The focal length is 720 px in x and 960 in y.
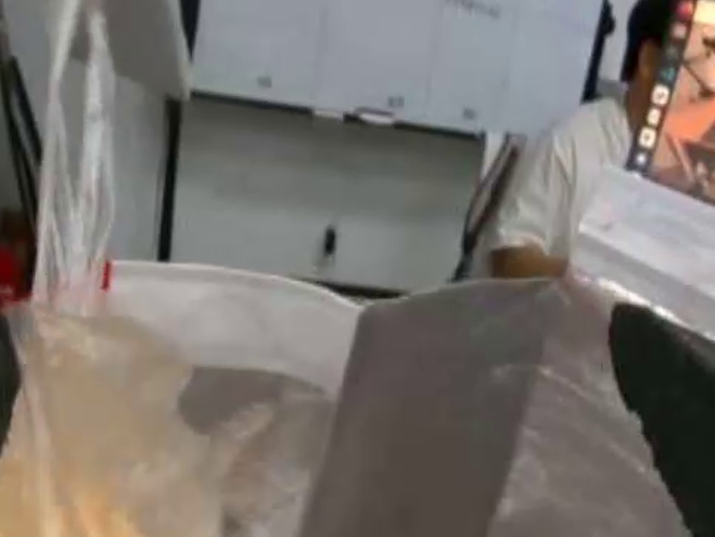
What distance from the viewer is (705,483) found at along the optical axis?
10.6 cm

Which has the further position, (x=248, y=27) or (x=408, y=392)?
(x=248, y=27)

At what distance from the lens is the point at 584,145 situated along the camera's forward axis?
1905 mm

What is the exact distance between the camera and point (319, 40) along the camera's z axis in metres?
2.700

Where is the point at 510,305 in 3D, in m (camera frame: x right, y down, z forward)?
(0.060, 0.011, 0.298)

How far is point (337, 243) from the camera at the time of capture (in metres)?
3.126

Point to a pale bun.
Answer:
(67, 534)

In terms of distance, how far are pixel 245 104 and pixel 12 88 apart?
82.9 cm

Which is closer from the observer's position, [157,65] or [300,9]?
[157,65]

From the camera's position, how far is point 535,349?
29.8cm

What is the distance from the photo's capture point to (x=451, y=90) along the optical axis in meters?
2.936

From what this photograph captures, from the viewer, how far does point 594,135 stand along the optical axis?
191.7 cm

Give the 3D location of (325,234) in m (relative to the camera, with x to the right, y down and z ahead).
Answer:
(-0.142, -0.109, 3.101)

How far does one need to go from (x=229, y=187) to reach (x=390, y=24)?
0.783 metres

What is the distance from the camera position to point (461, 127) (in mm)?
2987

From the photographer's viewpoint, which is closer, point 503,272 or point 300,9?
point 503,272

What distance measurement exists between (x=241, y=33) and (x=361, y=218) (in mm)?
833

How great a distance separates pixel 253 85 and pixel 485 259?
1.105 meters
